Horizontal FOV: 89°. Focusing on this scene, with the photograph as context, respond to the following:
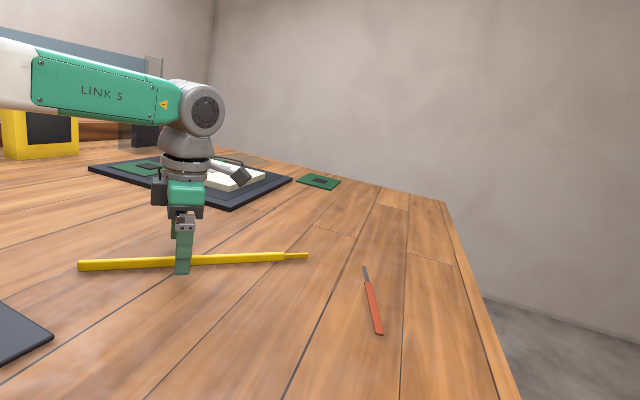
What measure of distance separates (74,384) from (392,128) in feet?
6.781

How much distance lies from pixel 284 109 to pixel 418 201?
4.495 ft

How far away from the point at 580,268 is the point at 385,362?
2246mm

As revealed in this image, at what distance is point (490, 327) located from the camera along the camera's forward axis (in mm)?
537

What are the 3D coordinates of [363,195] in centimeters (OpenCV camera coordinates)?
(16.2, -1.7, 120.9)

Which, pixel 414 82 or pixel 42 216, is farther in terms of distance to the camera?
pixel 414 82

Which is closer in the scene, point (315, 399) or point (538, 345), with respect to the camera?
point (315, 399)

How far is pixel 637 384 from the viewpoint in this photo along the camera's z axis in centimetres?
166.6

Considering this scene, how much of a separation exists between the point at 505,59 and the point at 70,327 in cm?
225.0

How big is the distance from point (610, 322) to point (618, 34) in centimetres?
170.5

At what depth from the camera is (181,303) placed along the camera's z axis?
0.449 m

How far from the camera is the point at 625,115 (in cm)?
179.4

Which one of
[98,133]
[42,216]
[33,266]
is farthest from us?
[98,133]

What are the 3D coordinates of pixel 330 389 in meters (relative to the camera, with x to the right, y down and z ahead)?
(0.012, 0.210, 0.361)

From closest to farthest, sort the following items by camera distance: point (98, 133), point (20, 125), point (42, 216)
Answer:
point (42, 216) < point (20, 125) < point (98, 133)

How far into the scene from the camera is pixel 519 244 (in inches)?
82.45

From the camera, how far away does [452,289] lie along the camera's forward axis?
25.13 inches

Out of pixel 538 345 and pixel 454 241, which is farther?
pixel 538 345

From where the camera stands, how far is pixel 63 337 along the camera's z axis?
359 mm

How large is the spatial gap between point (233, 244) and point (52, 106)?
38.4 cm

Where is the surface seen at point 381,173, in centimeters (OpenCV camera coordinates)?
(42.2, -18.2, 222.7)

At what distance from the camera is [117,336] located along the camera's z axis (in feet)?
1.228

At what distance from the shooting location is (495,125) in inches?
77.76
